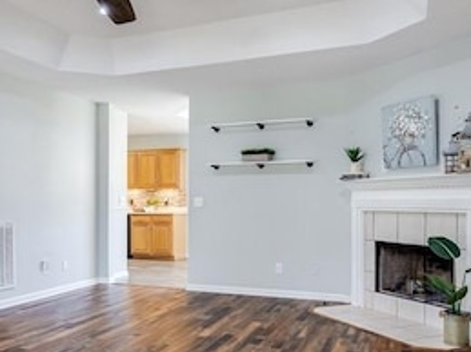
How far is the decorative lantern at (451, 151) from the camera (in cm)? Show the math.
Edges: (452, 132), (451, 173)
Actual span ≈ 33.9 cm
Apparent span = √((452 − 451)² + (173 − 132)²) = 41 px
Focal length ≈ 470 px
Distance = focal length × actual span / apparent span = 470 × 33.9 / 41 = 388.6 cm
